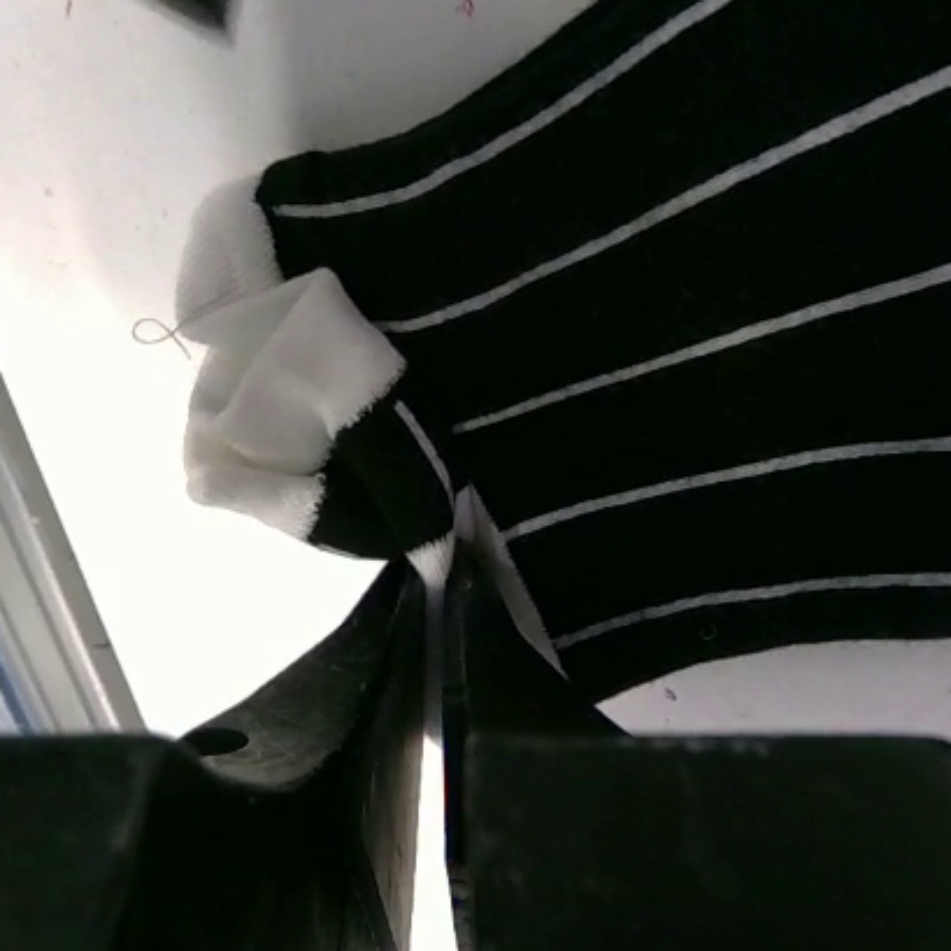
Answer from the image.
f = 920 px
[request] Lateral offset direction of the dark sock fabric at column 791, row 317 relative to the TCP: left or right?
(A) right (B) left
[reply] A
